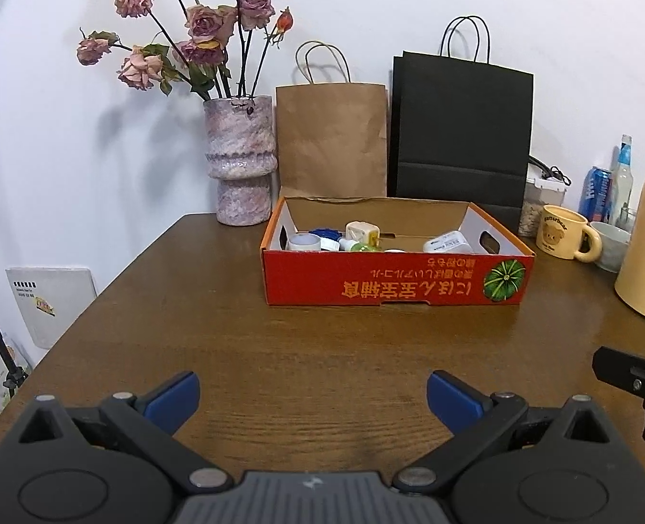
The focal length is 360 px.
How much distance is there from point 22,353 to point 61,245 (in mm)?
657

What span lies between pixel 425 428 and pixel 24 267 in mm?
1205

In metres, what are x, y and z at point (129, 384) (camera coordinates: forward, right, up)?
(0.286, -0.181, -0.112)

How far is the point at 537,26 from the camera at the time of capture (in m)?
0.547

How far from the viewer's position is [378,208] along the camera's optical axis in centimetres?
59.6

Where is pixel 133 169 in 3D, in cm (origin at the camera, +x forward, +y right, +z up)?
(73.3, -43.8, 22.4)

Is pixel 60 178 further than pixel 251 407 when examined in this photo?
Yes

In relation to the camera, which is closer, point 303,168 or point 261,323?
point 261,323

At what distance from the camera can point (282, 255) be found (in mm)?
382

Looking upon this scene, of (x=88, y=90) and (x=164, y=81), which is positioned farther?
(x=88, y=90)

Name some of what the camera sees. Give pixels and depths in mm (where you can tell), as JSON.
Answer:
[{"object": "red cardboard box", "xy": [393, 285], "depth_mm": 400}, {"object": "white bottle", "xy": [445, 242], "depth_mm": 464}, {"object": "brown table", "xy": [268, 349], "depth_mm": 342}, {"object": "cream cube", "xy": [363, 231], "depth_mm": 529}, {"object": "brown paper bag", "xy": [331, 139], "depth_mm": 635}, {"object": "white jar", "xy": [304, 242]}]

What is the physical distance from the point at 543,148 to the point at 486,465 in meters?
0.831

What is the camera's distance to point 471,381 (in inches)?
11.68

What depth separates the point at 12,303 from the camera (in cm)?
92.2

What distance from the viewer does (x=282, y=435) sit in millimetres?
247

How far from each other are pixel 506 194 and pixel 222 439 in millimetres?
619

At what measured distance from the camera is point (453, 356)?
33.1 centimetres

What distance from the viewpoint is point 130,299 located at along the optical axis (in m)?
0.424
